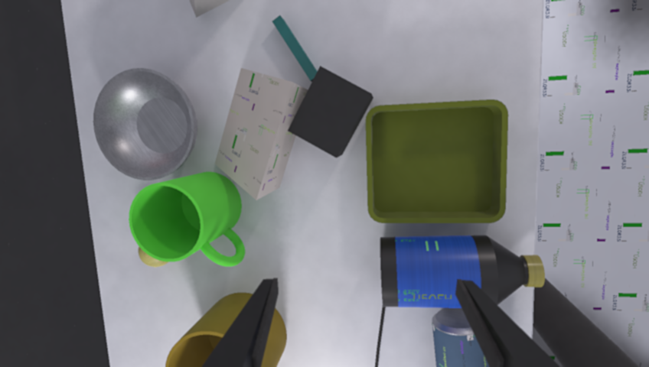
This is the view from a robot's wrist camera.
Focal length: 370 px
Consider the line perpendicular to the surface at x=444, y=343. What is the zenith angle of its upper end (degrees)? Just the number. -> 44
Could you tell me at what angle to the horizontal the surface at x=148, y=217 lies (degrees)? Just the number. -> 90
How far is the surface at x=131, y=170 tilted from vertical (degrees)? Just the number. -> 18
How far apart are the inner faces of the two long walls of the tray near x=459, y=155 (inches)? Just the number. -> 4.2
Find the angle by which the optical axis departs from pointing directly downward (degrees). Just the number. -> 13
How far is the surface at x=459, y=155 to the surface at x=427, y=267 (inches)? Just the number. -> 4.7
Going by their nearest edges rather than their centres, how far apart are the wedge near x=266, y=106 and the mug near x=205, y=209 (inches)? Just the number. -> 0.4
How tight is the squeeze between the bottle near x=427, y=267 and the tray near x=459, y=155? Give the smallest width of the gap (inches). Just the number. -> 0.5
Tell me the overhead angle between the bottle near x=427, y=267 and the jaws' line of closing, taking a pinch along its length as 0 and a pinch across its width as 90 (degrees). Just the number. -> 4
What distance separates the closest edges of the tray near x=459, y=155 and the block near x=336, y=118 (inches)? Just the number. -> 0.2
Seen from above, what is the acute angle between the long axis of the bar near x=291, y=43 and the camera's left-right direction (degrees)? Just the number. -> 56
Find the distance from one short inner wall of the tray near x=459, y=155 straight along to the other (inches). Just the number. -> 4.7
